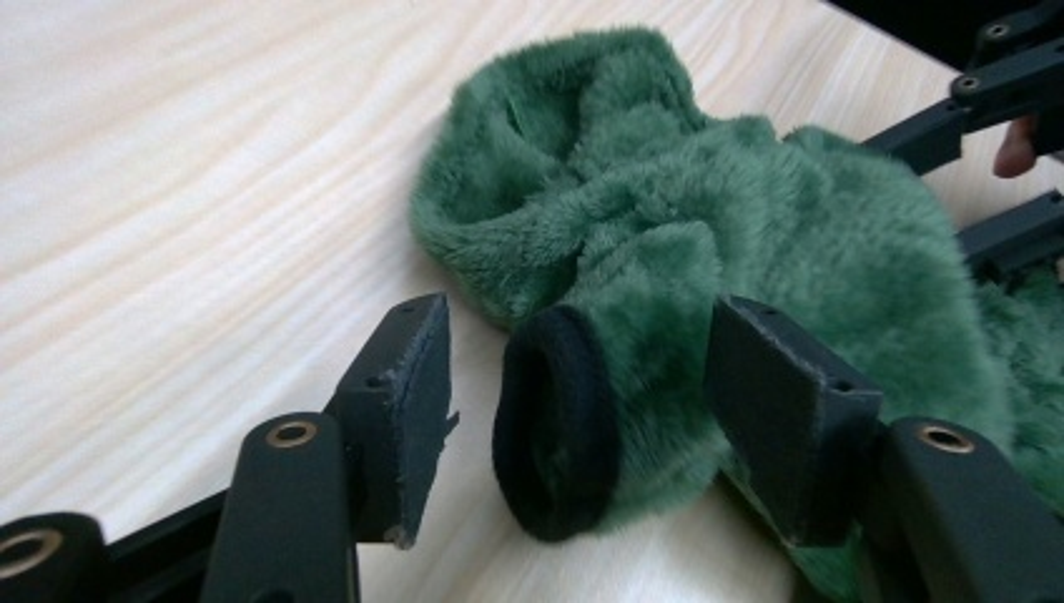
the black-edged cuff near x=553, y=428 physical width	1.2 inches
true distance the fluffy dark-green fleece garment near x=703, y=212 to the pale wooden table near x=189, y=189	6.3 inches
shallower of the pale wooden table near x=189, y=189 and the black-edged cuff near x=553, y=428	The black-edged cuff
